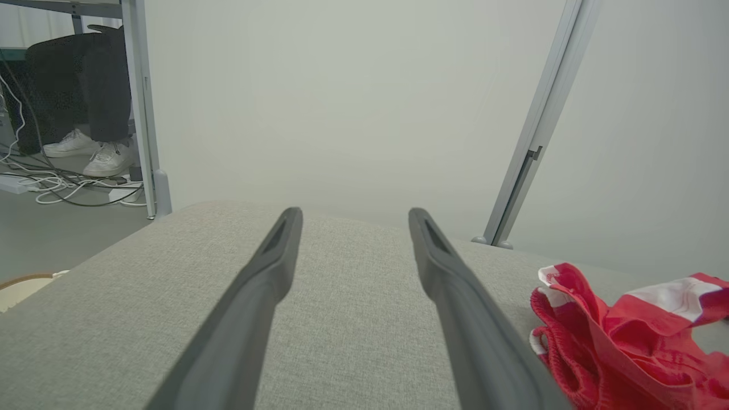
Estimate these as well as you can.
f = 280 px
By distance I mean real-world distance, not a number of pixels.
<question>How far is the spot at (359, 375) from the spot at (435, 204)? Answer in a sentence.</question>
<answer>I'd say 57.7 centimeters.</answer>
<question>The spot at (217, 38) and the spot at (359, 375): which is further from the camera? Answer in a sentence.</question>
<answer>The spot at (217, 38) is further.</answer>
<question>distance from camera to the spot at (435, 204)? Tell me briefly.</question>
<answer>Close to 75.0 centimeters.</answer>
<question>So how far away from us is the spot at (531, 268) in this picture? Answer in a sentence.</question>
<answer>The depth is 41.2 centimeters.</answer>
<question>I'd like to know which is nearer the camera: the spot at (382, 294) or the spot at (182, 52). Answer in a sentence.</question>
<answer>I'd say the spot at (382, 294).</answer>
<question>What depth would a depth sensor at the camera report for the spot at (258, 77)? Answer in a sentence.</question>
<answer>That's 70.2 centimeters.</answer>
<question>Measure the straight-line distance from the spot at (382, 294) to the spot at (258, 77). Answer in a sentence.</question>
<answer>My estimate is 63.7 centimeters.</answer>
